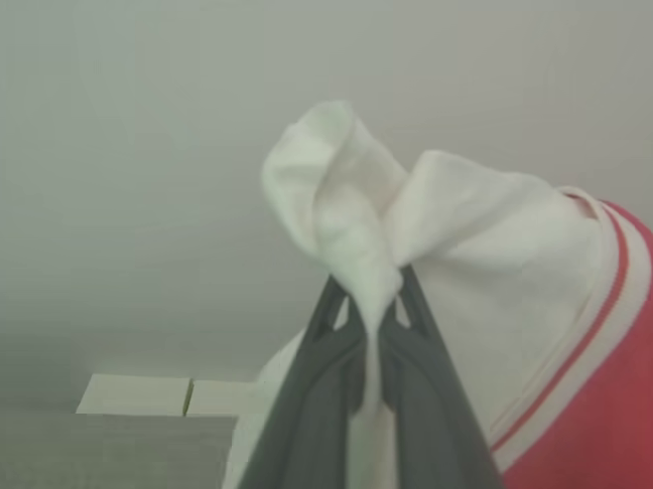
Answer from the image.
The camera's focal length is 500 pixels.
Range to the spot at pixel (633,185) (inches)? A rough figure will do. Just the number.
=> 12
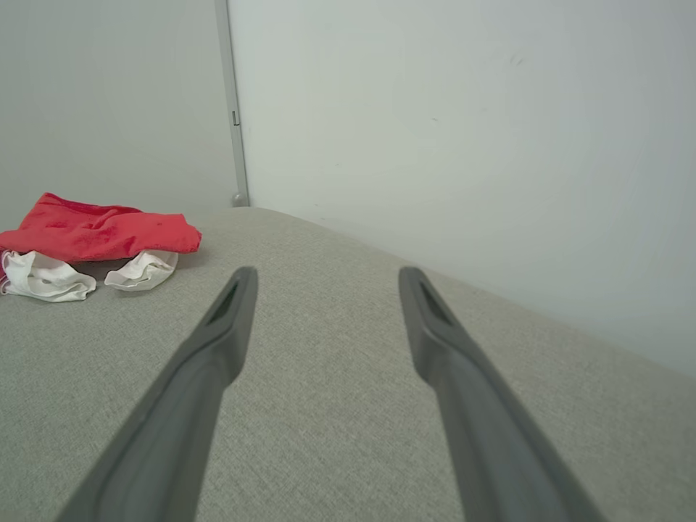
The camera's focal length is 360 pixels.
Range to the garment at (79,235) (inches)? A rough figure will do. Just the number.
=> 15
